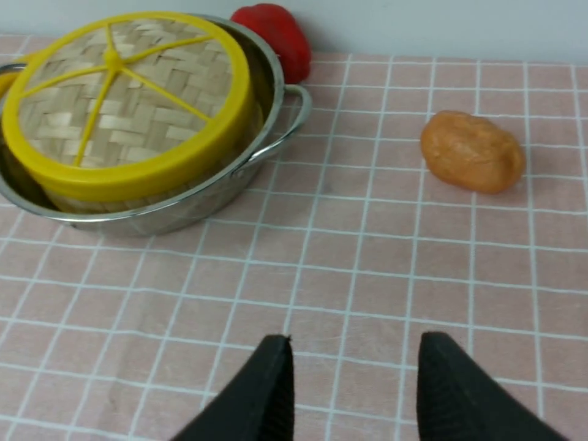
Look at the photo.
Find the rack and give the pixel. not in view
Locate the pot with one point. (176,208)
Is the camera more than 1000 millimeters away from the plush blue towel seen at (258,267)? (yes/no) not in this picture
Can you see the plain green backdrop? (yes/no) no
